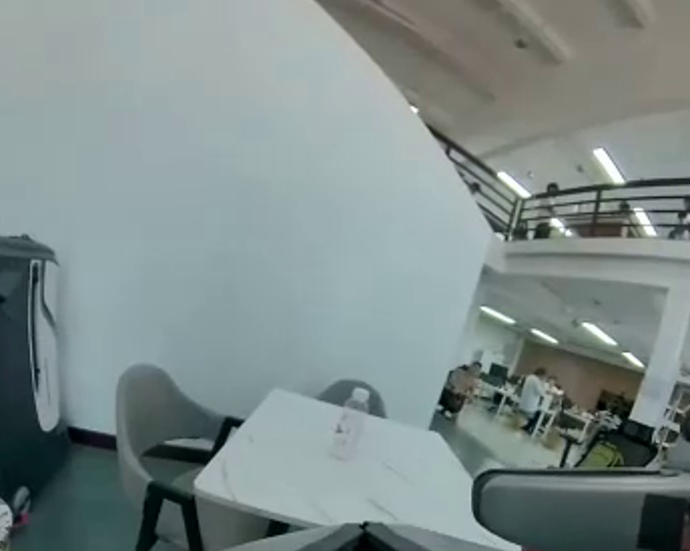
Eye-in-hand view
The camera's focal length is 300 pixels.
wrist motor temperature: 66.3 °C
Q: Let me know the depth of pixel <364, 367>.
A: Approximately 1.92 metres.
Q: Which one is deeper in the image, pixel <496, 479> or pixel <133, 243>?
A: Pixel <133, 243>.
Q: How far is the table at <327, 467> from where the picture was taken?
A: Approximately 0.62 metres.
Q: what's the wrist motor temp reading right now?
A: The wrist motor temperature reads 66.3 °C.
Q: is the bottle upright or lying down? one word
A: Upright
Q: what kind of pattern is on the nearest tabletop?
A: It's white with thin grey marble-like veins.
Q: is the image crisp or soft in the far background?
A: The far background is soft and blurry, with little fine detail.
